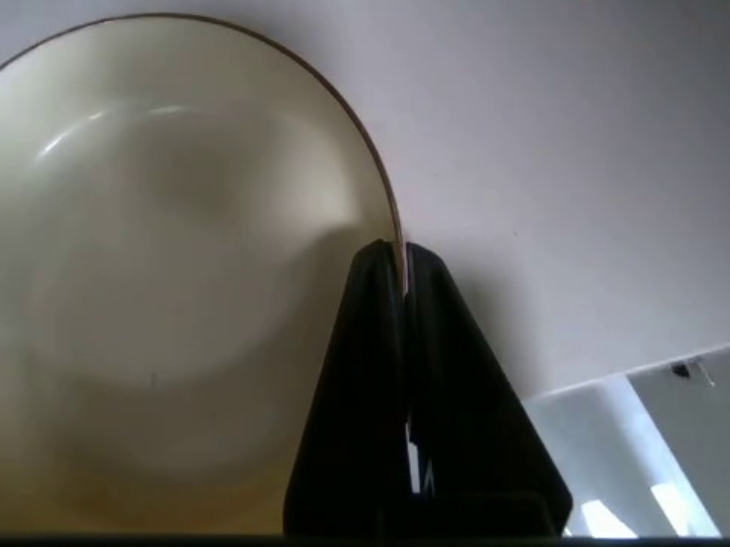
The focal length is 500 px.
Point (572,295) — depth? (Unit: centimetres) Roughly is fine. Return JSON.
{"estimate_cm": 14}
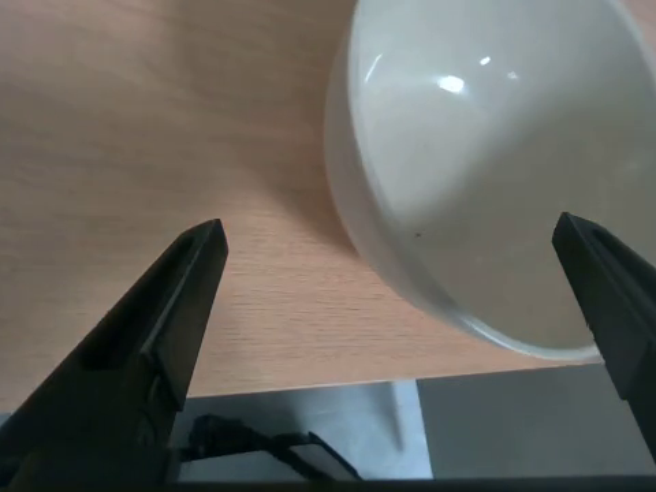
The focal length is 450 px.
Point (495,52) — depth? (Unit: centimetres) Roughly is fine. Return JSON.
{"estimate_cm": 17}
